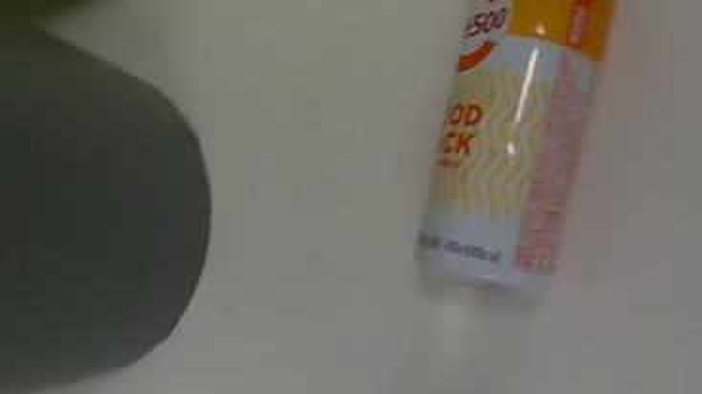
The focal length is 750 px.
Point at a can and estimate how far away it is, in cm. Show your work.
Pixel: (534, 43)
Edges: (452, 84), (586, 115)
Size in the image = √((586 - 452)² + (115 - 84)²) = 138 px
Actual size ≈ 5.0 cm
Distance = focal length × actual size / size in the image = 750 × 5.0 / 138 = 27.2 cm
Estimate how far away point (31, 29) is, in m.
0.299
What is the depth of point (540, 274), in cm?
26.6
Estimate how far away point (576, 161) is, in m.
0.273
